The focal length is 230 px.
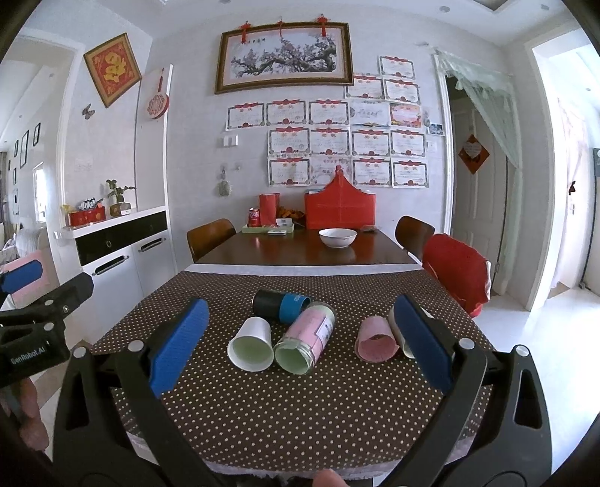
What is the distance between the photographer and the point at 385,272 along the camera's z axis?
69.7 centimetres

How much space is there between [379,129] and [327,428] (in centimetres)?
156.4

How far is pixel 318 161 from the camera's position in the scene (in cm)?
145.2

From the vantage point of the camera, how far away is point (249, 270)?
0.750 m

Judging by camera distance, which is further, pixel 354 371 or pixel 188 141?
pixel 188 141

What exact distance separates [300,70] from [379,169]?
0.875 meters

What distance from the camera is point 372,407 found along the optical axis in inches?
9.43

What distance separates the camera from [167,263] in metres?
1.575

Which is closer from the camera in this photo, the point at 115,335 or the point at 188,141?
the point at 115,335

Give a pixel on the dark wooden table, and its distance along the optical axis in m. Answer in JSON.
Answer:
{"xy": [300, 254], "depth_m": 0.906}

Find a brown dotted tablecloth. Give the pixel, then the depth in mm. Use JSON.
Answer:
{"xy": [285, 411], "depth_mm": 243}

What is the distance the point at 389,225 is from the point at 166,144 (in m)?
1.776

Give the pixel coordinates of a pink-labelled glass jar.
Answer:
(306,342)

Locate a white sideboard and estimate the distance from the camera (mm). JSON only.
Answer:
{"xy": [120, 247], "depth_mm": 1074}

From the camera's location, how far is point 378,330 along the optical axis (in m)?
0.333

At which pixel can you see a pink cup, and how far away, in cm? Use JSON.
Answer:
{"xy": [376, 339], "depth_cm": 33.3}

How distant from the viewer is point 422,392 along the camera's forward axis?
0.246m

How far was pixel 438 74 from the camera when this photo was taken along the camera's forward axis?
3.945ft

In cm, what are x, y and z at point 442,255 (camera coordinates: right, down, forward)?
(54.1, 9.0, 76.3)

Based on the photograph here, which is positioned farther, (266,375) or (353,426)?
(266,375)

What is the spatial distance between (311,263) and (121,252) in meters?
1.160

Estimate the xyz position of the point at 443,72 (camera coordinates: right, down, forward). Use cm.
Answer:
(108.2, -120.9, 118.3)

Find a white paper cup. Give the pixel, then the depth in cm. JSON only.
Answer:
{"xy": [251, 348], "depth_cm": 33.3}
